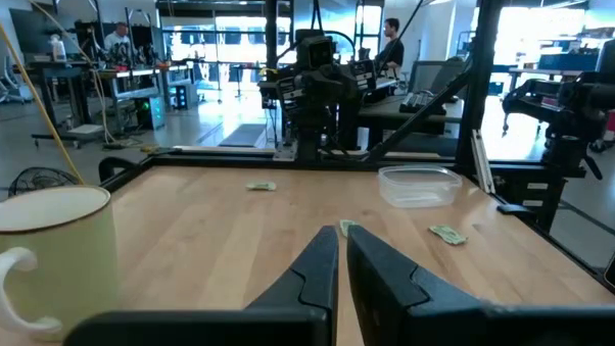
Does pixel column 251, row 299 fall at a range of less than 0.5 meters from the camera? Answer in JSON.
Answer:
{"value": true}
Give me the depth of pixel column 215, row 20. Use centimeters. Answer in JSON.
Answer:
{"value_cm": 510.5}
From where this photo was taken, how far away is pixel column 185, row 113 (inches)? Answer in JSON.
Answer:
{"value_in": 222.8}
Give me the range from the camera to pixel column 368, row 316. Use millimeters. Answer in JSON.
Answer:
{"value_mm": 82}
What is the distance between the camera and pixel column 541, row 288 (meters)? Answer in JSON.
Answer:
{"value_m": 0.391}
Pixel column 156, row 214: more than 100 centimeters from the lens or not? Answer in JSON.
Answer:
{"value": false}
